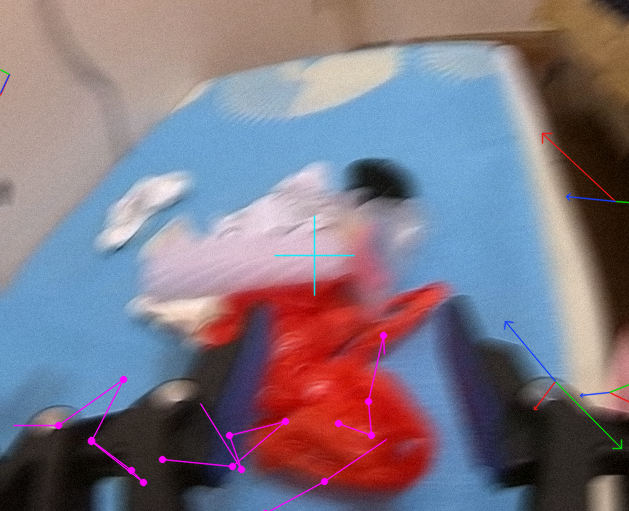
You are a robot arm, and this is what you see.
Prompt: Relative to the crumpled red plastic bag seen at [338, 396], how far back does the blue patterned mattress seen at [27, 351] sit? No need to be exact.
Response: By about 4 inches.

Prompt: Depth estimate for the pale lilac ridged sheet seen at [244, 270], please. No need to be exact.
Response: I'd say 7 inches.

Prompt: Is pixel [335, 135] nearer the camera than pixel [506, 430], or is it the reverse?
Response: Pretty sure it's pixel [506, 430].

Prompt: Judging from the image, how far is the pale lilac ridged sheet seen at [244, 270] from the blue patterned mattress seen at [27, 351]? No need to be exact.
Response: Best guess: 9 inches.

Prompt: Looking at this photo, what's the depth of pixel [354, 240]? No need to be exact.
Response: It's about 9 inches away.

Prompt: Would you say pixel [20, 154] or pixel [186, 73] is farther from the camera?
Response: Pixel [186, 73] is deeper.

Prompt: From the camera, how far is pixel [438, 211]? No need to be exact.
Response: 11 inches, roughly.

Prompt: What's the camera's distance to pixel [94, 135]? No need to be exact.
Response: About 18 inches from the camera.

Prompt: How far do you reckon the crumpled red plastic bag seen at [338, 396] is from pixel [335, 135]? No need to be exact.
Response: They're about 12 inches apart.

